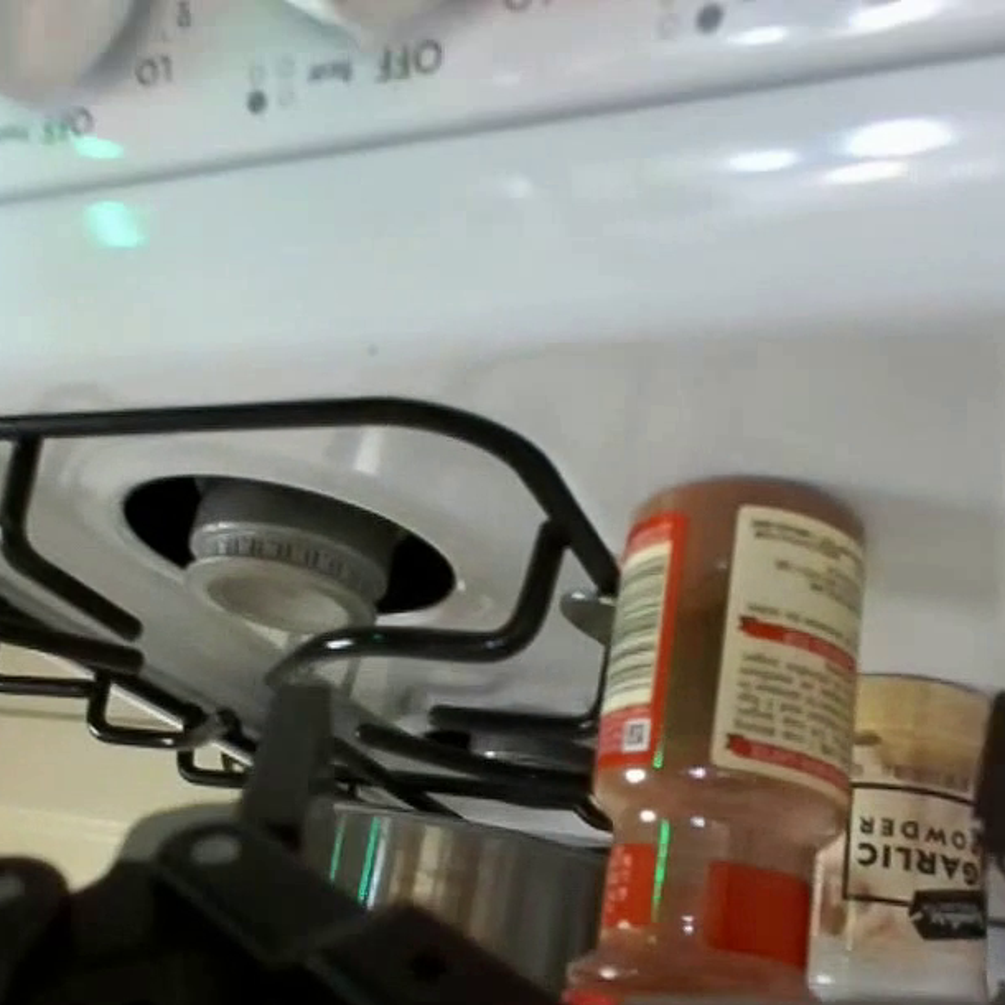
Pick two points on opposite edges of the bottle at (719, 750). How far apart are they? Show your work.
True size ≈ 4.3 cm
Edge pixels: (601, 736), (848, 766)
Size in pixels = √((848 − 601)² + (766 − 736)²) = 249 px
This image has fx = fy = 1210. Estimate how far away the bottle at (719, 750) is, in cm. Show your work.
Depth = focal length × true size / size in pixels = 1210 × 4.3 / 249 = 20.9 cm
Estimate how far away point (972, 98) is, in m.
0.155
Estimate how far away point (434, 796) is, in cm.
44.1
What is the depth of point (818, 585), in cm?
21.8
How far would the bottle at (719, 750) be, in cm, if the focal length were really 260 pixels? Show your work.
Depth = focal length × true size / size in pixels = 260 × 4.3 / 249 = 4.5 cm
